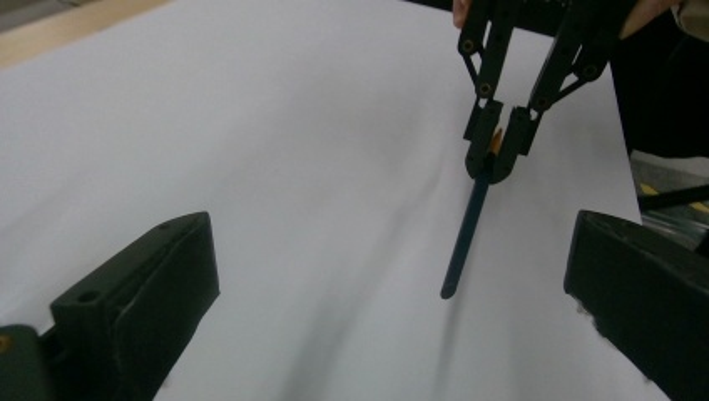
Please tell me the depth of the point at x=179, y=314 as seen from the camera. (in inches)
2.9 inches
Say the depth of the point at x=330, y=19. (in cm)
43.3 centimetres
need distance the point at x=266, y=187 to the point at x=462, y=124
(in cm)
18.2 centimetres
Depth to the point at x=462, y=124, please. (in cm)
31.7 centimetres
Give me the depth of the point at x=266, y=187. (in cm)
23.8 centimetres
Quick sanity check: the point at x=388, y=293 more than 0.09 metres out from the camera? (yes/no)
yes
